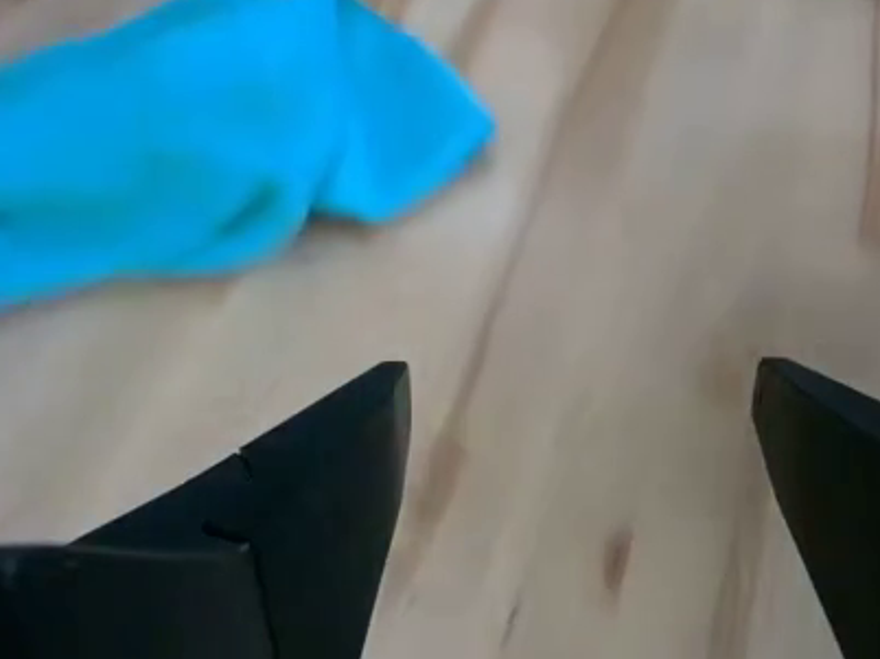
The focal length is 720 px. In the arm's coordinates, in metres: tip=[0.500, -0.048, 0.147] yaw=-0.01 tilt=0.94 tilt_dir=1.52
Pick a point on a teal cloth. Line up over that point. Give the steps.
Teal cloth: pixel (143, 152)
Going straight down, the gripper lands at: (538, 584)
Offset right in the picture ~ -0.145 m
Offset up in the picture ~ 0.133 m
Picture right, in the arm's axes = (cos(yaw), sin(yaw)) = (cos(-0.01), sin(-0.01)) = (1.000, -0.010)
Picture up, in the arm's axes = (-sin(yaw), cos(yaw)) = (0.010, 1.000)
Move = offset right * picture right + offset up * picture up = -0.145 * (1.000, -0.010) + 0.133 * (0.010, 1.000) = (-0.144, 0.134) m
New position = tip + move = (0.500, -0.048) + (-0.144, 0.134) = (0.356, 0.086) m
Distance to move = sqrt((-0.144)**2 + 0.134**2) = 0.197 m
Lined up to begin with (within 0.02 m)? 0.197 >= 0.02, so no
